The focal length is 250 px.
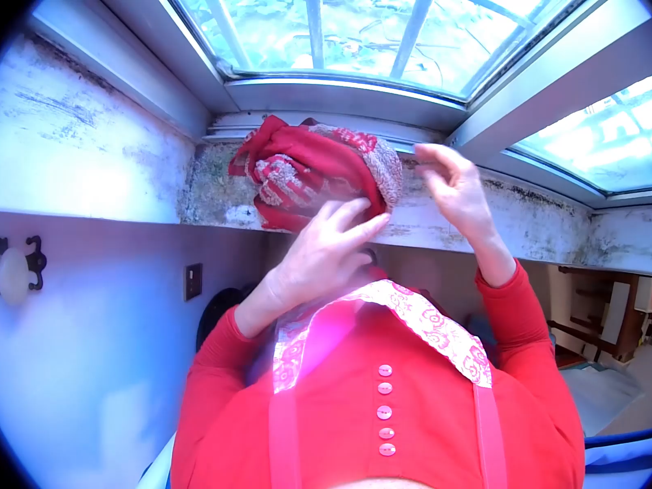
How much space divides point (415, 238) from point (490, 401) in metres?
0.258

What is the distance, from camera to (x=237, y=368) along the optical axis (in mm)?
283

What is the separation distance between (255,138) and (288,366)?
0.282 meters

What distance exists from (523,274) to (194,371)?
0.459 meters

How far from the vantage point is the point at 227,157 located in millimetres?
362

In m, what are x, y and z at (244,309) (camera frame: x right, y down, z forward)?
(-0.101, 0.080, 0.293)

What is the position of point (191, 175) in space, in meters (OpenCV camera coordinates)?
(-0.223, -0.112, 0.361)

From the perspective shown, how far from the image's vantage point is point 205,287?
652 mm

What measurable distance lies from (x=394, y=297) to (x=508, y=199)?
0.974ft

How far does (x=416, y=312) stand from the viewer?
10.08 inches

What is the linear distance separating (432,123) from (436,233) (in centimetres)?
17.3

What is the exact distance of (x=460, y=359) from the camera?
7.49 inches

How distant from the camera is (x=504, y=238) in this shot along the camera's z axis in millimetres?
360

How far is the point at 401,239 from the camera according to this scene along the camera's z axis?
364 millimetres

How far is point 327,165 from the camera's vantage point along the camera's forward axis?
294mm

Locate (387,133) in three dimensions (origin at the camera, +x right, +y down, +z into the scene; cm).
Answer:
(9.1, -16.8, 34.6)

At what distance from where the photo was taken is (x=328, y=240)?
263 mm

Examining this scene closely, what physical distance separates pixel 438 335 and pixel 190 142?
432 mm
